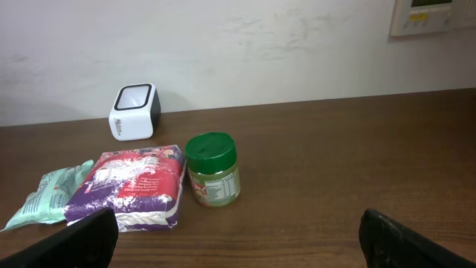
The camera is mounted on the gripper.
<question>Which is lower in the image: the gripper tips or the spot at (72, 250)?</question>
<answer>The spot at (72, 250).</answer>
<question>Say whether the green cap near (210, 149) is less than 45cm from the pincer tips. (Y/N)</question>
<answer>Y.</answer>
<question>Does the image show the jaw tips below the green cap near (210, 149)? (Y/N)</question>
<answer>Y.</answer>
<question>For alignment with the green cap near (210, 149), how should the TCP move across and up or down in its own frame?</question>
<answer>3.3cm to the left / 7.5cm down.</answer>
